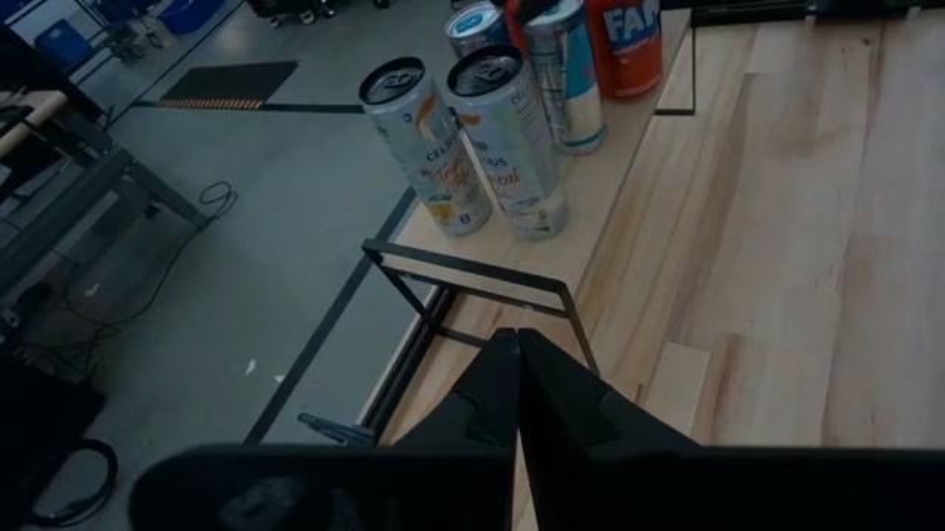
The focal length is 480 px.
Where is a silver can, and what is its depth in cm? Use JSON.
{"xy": [408, 112], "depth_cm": 34.3}
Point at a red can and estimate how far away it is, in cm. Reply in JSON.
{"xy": [625, 30], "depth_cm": 41.4}
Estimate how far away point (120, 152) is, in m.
2.11
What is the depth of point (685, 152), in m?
0.60
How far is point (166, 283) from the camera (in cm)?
232.3
